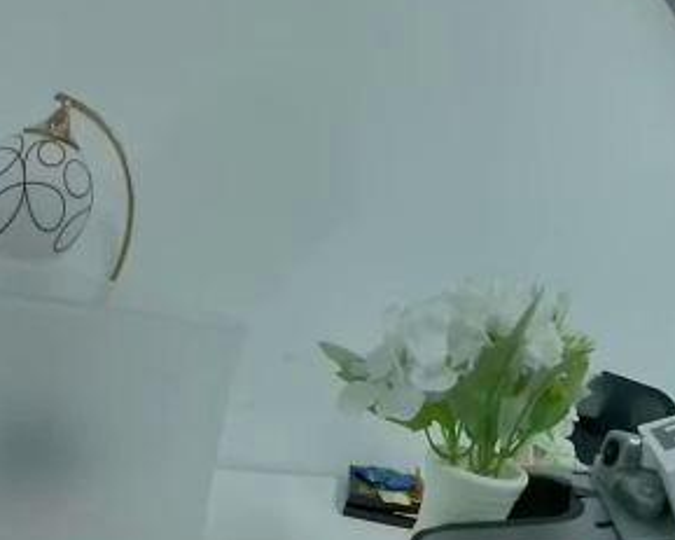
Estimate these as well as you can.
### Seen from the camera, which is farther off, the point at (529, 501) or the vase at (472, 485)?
The point at (529, 501).

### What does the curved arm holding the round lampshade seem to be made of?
Gold-coloured metal

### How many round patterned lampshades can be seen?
There is one round patterned lampshade.

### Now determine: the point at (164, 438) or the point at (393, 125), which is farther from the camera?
The point at (393, 125).

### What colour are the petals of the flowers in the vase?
White

